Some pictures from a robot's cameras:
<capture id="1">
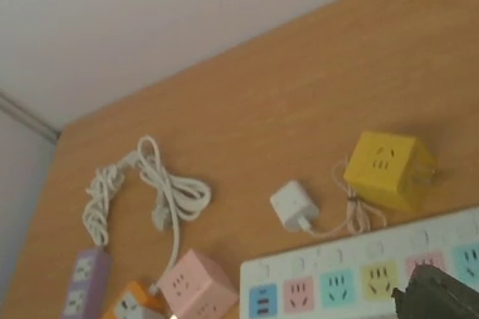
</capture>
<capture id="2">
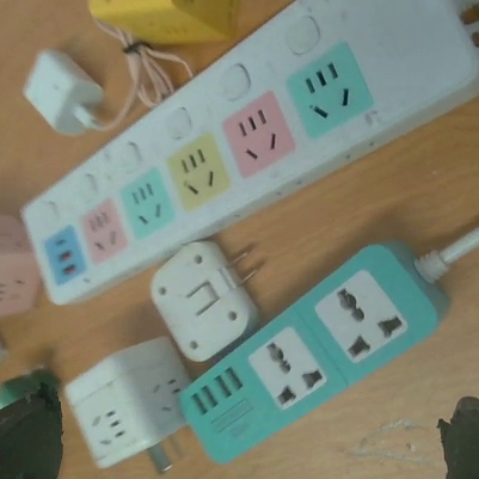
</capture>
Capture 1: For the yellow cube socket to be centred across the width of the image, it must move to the left.
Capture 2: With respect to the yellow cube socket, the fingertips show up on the right side of the frame.
